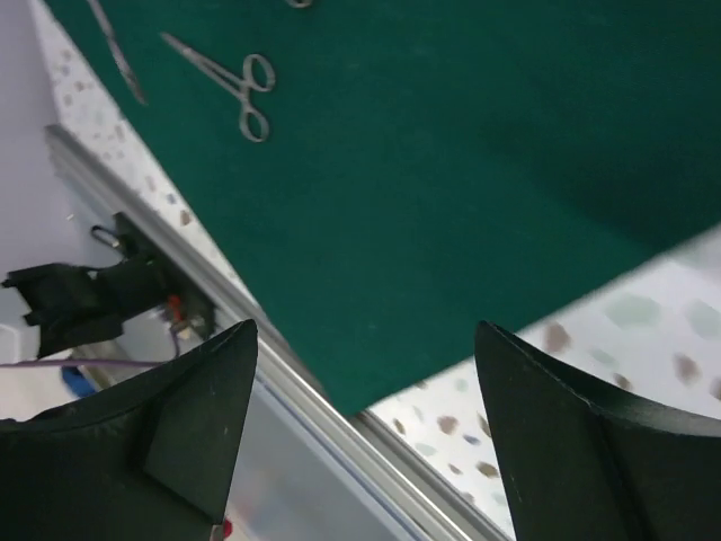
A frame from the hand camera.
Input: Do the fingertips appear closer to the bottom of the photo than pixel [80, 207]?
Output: yes
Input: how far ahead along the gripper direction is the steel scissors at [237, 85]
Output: 20.9 centimetres
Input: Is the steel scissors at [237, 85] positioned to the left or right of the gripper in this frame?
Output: left
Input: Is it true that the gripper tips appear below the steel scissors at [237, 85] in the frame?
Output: yes
